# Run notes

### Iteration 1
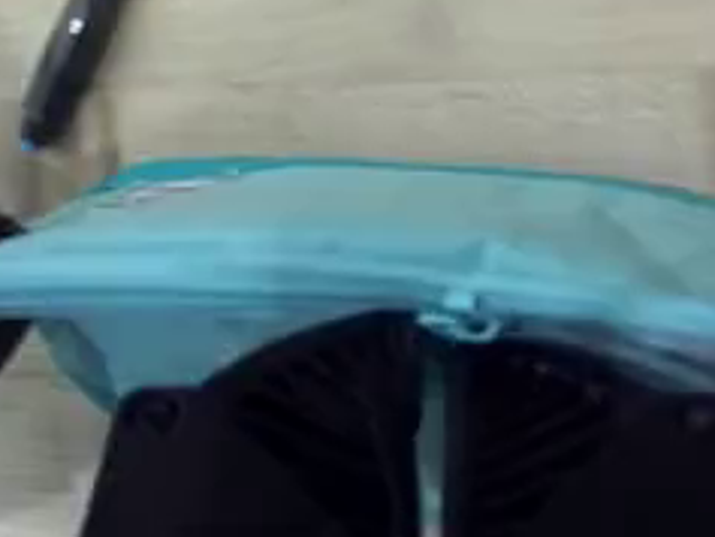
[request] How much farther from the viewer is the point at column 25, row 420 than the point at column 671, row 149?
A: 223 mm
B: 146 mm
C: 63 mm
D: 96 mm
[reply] D: 96 mm

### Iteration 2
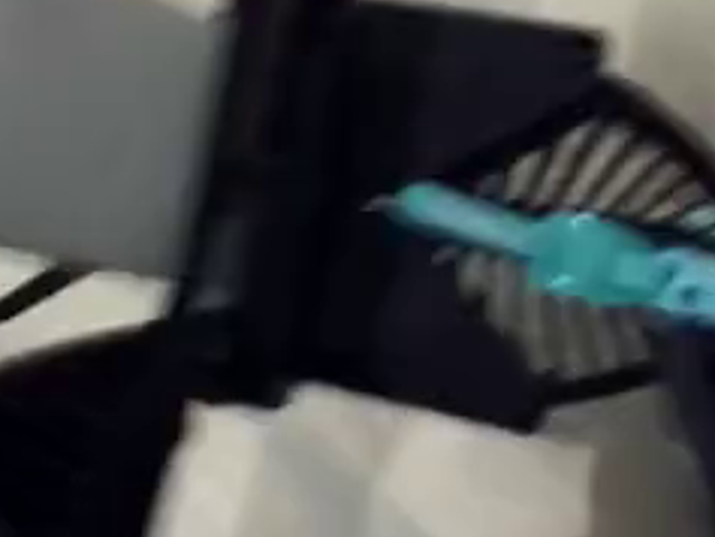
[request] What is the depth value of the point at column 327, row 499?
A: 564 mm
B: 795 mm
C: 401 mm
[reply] C: 401 mm
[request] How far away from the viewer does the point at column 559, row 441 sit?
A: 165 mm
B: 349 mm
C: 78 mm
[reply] B: 349 mm
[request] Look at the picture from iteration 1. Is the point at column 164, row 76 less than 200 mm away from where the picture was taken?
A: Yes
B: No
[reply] B: No
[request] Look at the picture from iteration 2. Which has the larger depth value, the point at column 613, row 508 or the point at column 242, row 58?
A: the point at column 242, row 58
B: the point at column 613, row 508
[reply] B: the point at column 613, row 508

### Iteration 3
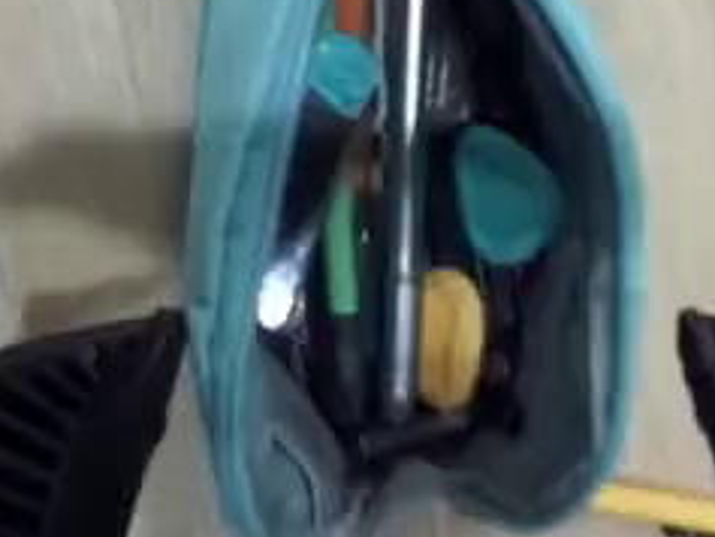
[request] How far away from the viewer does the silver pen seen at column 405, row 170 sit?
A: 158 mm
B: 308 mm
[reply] B: 308 mm
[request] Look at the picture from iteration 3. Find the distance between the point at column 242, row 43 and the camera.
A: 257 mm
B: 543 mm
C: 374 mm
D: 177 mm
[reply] A: 257 mm

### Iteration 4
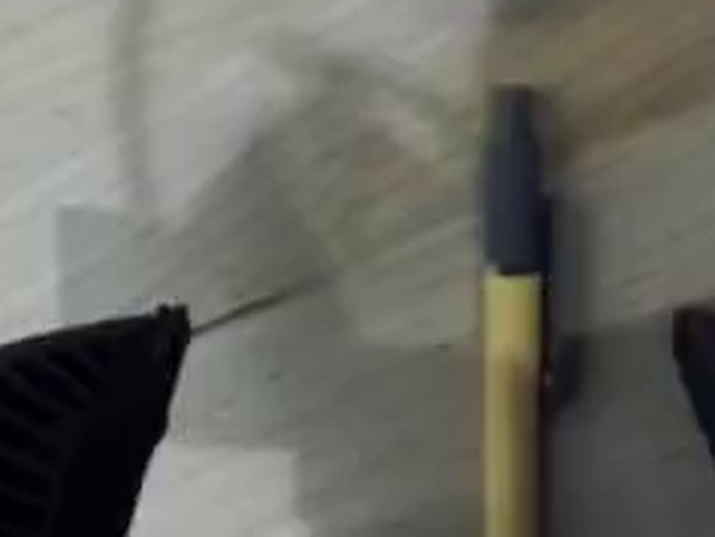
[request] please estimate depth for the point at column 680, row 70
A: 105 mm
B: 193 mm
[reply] B: 193 mm

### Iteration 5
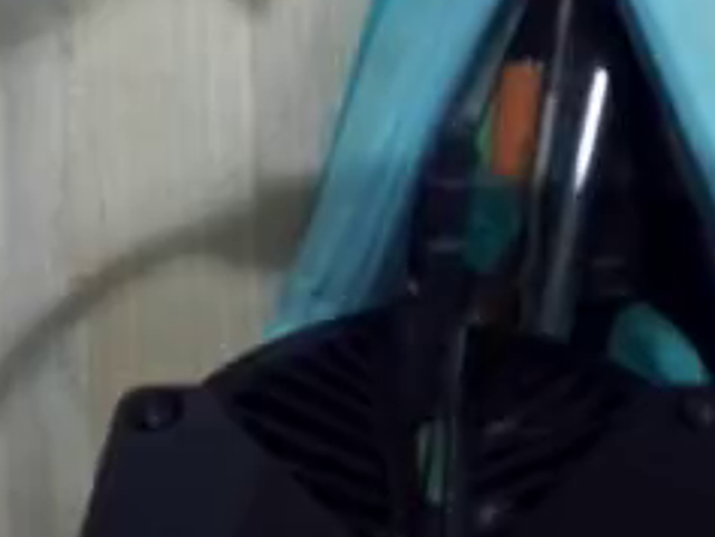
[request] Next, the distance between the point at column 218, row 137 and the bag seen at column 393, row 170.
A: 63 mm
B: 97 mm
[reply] B: 97 mm
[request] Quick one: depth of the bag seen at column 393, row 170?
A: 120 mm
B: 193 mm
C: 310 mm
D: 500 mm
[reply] B: 193 mm
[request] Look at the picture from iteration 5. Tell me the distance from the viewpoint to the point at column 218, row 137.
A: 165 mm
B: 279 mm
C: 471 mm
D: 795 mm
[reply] B: 279 mm
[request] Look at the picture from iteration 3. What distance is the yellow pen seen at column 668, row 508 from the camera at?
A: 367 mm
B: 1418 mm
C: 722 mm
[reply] A: 367 mm

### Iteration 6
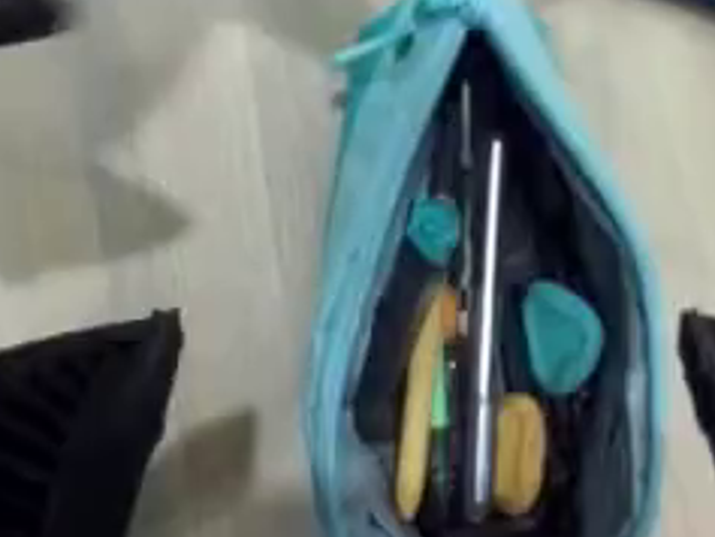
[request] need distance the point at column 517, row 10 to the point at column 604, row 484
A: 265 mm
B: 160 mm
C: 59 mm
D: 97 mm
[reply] B: 160 mm
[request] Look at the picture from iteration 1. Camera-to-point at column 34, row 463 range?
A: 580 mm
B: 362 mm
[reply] B: 362 mm
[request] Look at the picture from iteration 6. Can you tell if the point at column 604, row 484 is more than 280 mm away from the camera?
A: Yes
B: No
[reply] A: Yes
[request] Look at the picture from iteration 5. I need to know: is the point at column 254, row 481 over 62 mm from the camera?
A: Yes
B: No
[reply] A: Yes
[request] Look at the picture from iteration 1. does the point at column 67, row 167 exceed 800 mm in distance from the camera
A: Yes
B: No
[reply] B: No
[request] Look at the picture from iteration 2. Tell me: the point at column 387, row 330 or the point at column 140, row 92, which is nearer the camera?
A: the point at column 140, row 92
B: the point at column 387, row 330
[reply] A: the point at column 140, row 92
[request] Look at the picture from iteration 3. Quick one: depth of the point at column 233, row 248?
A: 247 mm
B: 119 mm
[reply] A: 247 mm
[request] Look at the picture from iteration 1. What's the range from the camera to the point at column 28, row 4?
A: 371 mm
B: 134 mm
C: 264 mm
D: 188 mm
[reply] A: 371 mm
